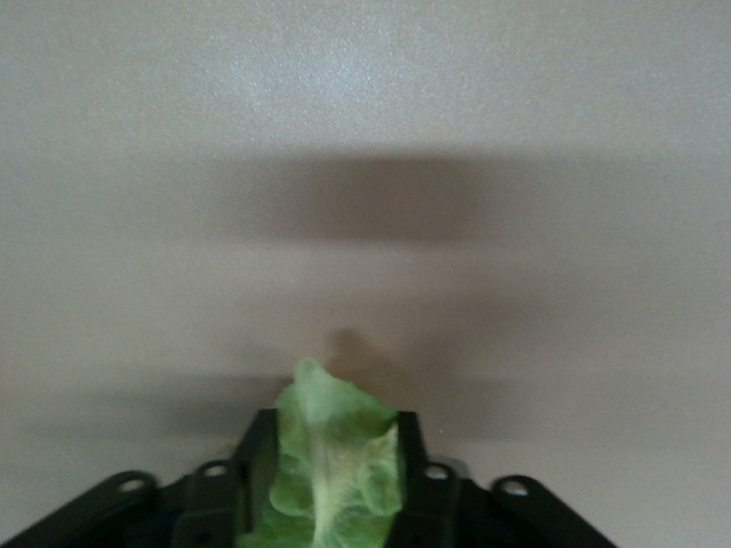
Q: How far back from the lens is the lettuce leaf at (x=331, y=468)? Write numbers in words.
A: fifteen centimetres
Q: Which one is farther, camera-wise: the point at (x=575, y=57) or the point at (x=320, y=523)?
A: the point at (x=320, y=523)
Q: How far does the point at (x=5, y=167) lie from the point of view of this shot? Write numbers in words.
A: fifteen centimetres
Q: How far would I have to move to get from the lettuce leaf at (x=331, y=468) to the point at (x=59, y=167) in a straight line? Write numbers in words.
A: fourteen centimetres
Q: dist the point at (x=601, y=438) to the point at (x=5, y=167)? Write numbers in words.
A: twenty-four centimetres
